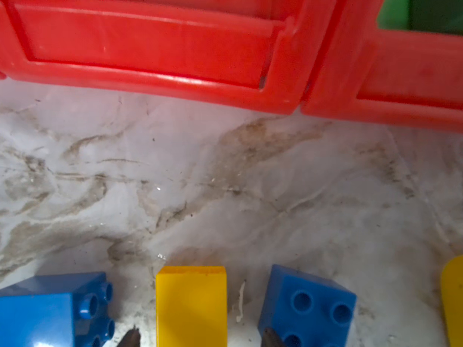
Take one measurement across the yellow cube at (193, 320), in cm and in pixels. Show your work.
Physical size ≈ 3.1 cm
Edge pixels: (156, 320), (227, 320)
Size in the image = 227 − 156 = 71 px
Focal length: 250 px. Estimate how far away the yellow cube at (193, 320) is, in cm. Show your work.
Depth = focal length × physical size / size in the image = 250 × 3.1 / 71 = 10.9 cm
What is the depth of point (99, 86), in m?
0.103
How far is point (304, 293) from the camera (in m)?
0.101
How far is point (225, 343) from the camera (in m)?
0.108
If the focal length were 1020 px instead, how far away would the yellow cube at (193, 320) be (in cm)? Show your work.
Depth = focal length × physical size / size in the image = 1020 × 3.1 / 71 = 44.5 cm
